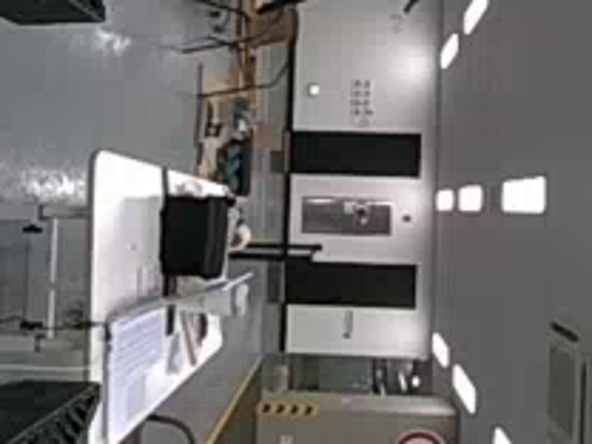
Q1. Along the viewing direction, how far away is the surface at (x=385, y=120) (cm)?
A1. about 892.9 centimetres

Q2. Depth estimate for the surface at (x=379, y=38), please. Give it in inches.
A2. about 348.6 inches

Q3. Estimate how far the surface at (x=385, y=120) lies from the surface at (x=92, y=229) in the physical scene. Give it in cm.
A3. about 808.0 centimetres

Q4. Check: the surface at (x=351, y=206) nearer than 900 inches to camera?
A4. yep

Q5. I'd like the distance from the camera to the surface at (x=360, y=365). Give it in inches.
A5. about 366.9 inches

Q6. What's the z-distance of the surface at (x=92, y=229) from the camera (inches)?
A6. about 46.2 inches

